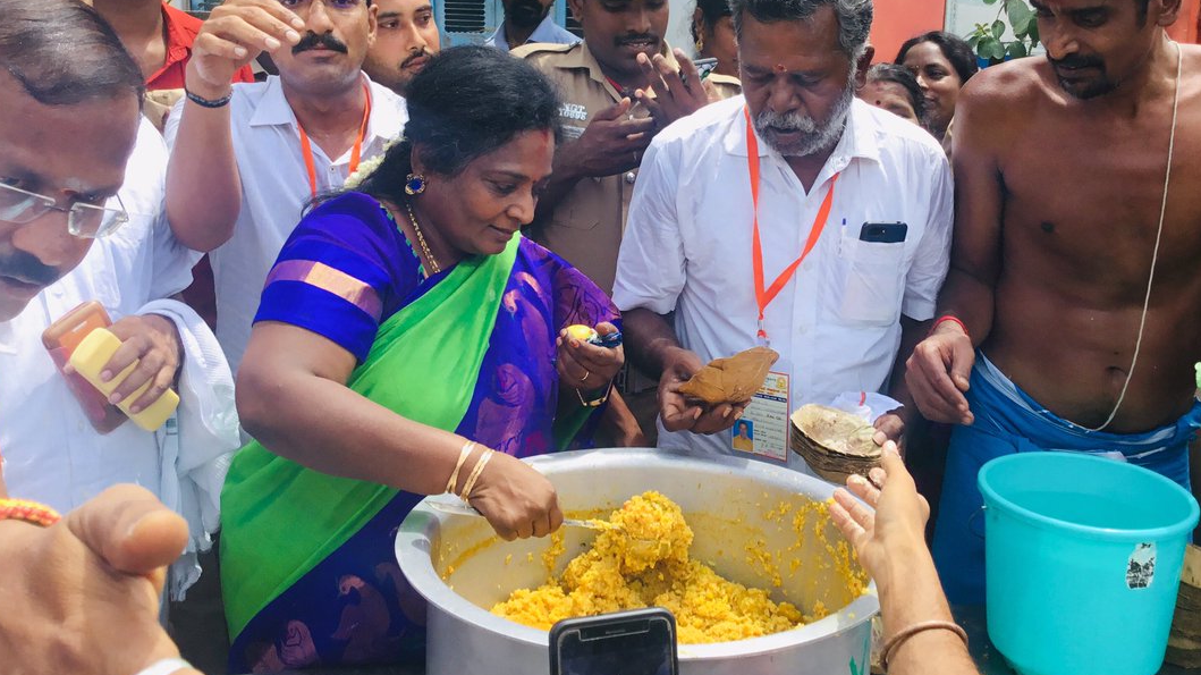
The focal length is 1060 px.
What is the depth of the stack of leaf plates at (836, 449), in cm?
206.8
